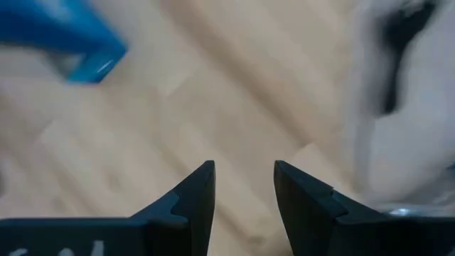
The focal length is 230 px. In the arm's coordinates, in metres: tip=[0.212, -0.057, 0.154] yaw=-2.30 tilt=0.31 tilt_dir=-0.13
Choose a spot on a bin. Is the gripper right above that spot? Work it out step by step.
Bin: at (405, 121)
Where the gripper would land: (259, 130)
Offset right in the picture ≈ 0.156 m
Offset up in the picture ≈ 0.012 m
Picture right, in the arm's axes = (cos(yaw), sin(yaw)) = (cos(-2.30), sin(-2.30)) = (-0.666, -0.746)
Picture up, in the arm's axes = (-sin(yaw), cos(yaw)) = (0.746, -0.666)
Move = offset right × picture right + offset up × picture up = 0.156 × (-0.666, -0.746) + 0.012 × (0.746, -0.666) = (-0.095, -0.124) m
New position = tip + move = (0.212, -0.057) + (-0.095, -0.124) = (0.117, -0.181) m
Length of the move = √((-0.095)² + (-0.124)²) = 0.156 m
Lined up (within 0.02 m)? 0.156 ≥ 0.02, so no
